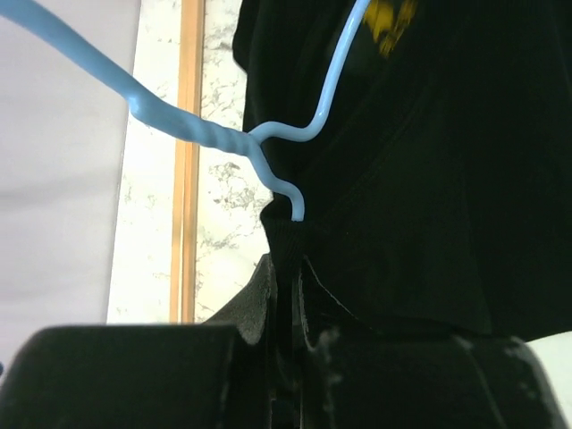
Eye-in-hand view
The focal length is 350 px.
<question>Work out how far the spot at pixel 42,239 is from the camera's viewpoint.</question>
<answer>about 566 mm</answer>
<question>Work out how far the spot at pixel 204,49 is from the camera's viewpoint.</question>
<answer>about 466 mm</answer>
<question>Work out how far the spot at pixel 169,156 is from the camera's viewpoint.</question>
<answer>about 536 mm</answer>
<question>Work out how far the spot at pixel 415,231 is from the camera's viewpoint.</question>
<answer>about 272 mm</answer>
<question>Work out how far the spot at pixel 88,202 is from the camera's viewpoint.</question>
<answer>about 601 mm</answer>
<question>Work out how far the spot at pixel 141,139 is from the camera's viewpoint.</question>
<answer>about 576 mm</answer>
